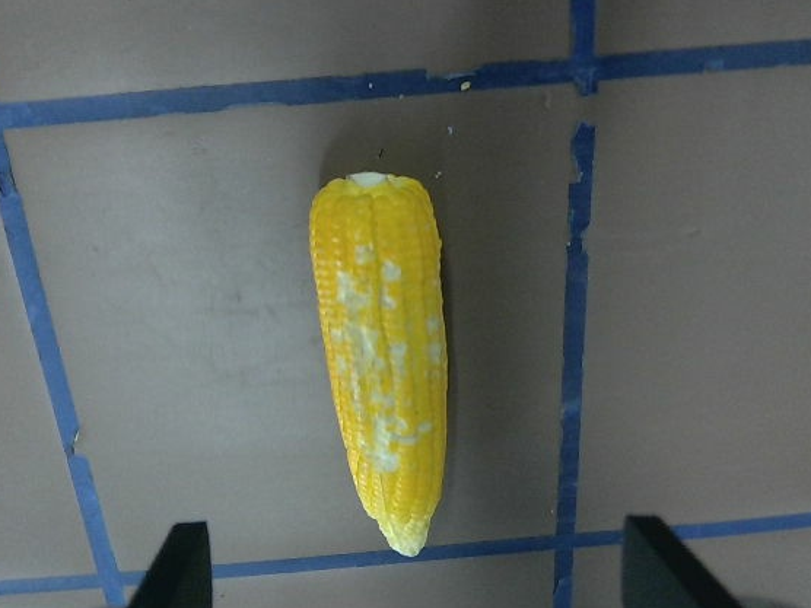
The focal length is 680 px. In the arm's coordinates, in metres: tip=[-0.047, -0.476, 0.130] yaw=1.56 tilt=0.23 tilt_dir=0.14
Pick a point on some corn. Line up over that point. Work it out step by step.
Corn: at (375, 245)
Spot straight below the gripper: (378, 328)
Error right in the picture ≈ -0.001 m
Error up in the picture ≈ 0.036 m
Picture right, in the arm's axes = (cos(yaw), sin(yaw)) = (cos(1.56), sin(1.56)) = (0.011, 1.000)
Picture up, in the arm's axes = (-sin(yaw), cos(yaw)) = (-1.000, 0.011)
Move = error right × picture right + error up × picture up = -0.001 × (0.011, 1.000) + 0.036 × (-1.000, 0.011) = (-0.036, -0.001) m
Goal = tip + move = (-0.047, -0.476) + (-0.036, -0.001) = (-0.083, -0.477) m
Length of the move = √((-0.036)² + (-0.001)²) = 0.036 m
Lined up to begin with (within 0.02 m)? 0.036 ≥ 0.02, so no
